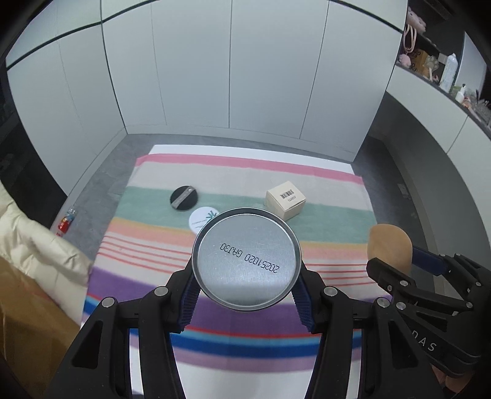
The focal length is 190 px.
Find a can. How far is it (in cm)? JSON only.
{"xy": [246, 257], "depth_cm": 9.2}
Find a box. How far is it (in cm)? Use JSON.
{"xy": [285, 201], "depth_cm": 30.9}
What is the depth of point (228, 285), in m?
0.085
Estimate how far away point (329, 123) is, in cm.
100.5
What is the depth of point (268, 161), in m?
0.429
